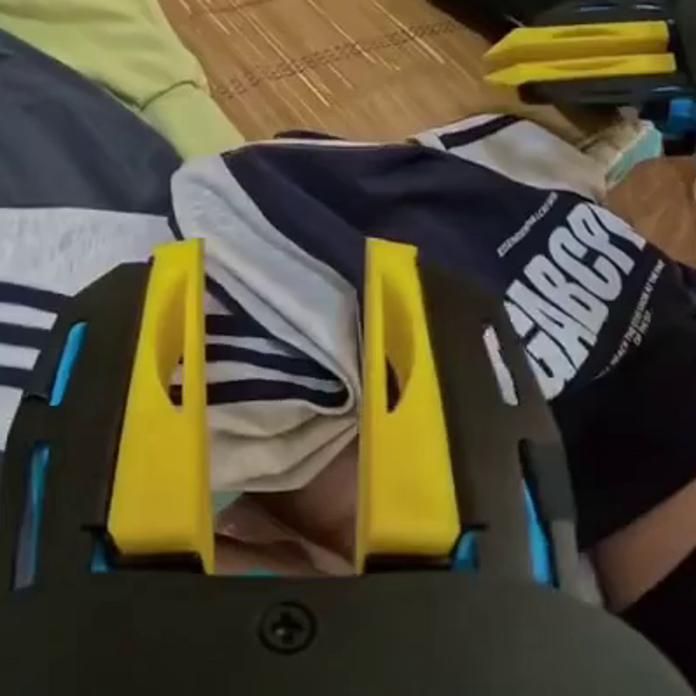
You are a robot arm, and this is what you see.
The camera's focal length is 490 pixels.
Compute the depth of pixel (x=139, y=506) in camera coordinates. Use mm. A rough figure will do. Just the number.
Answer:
68
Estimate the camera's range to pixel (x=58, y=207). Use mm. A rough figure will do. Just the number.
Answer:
242
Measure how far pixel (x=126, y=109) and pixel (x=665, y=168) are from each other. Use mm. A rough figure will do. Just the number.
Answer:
1757
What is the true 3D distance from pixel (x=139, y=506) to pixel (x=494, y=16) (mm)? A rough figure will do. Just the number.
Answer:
614
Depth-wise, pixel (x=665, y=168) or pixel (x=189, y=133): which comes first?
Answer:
pixel (x=189, y=133)
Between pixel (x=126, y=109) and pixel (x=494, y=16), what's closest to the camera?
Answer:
pixel (x=126, y=109)
